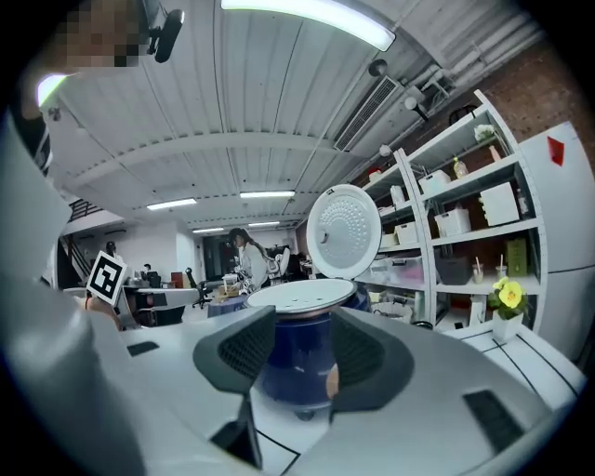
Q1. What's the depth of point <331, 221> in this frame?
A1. 420 mm

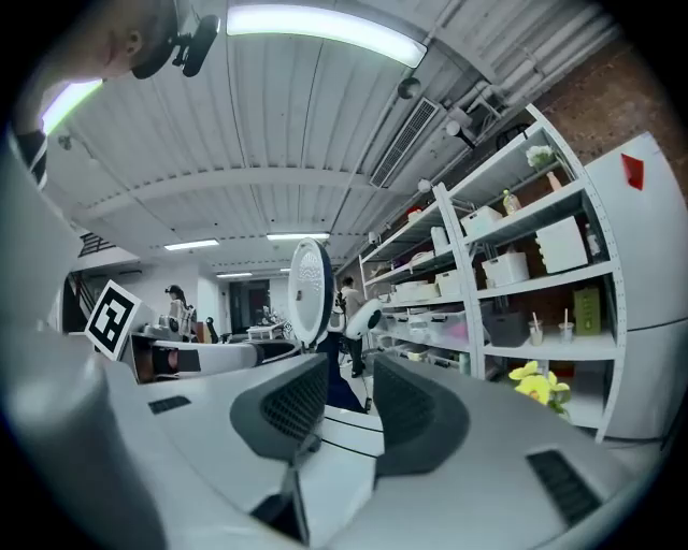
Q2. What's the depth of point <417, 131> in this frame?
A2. 1193 mm

